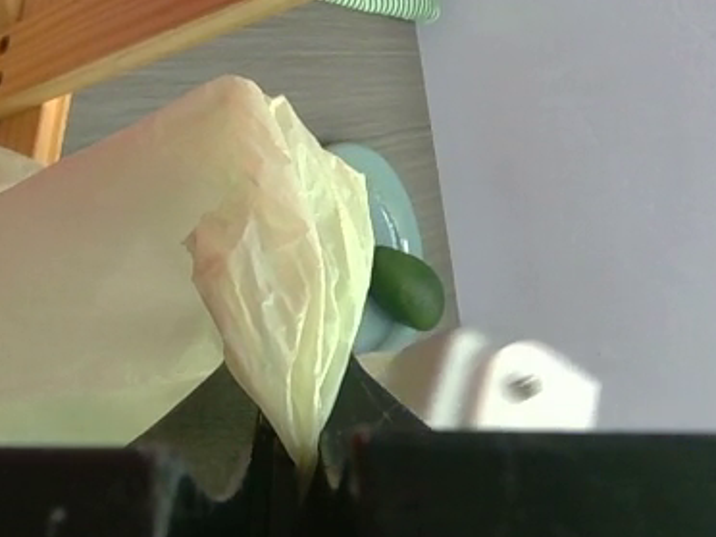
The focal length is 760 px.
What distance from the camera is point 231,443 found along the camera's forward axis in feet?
0.271

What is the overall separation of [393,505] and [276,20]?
2.070 feet

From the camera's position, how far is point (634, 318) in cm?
80.3

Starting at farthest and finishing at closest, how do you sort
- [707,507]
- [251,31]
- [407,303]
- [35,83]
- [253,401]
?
1. [407,303]
2. [251,31]
3. [35,83]
4. [253,401]
5. [707,507]

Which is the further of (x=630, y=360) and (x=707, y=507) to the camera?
(x=630, y=360)

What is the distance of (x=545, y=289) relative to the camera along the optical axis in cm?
84.8

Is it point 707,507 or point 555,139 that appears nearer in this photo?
point 707,507

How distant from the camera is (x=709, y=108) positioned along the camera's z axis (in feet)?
2.385

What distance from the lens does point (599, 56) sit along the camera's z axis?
770 mm

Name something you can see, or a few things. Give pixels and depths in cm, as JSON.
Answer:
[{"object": "grey plate", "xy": [387, 203], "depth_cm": 72.6}, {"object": "green avocado", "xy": [409, 289], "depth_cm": 68.1}]

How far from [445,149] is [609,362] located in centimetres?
29.4

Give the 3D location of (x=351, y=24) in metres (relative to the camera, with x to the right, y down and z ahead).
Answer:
(-0.007, -0.236, 0.716)

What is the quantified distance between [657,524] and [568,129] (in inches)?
31.86

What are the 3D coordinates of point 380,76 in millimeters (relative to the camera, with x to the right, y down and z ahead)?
(22, -194, 756)

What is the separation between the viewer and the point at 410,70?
809 mm

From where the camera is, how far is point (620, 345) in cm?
81.6

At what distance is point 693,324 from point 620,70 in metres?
0.263

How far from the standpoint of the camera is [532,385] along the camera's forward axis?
18.4cm
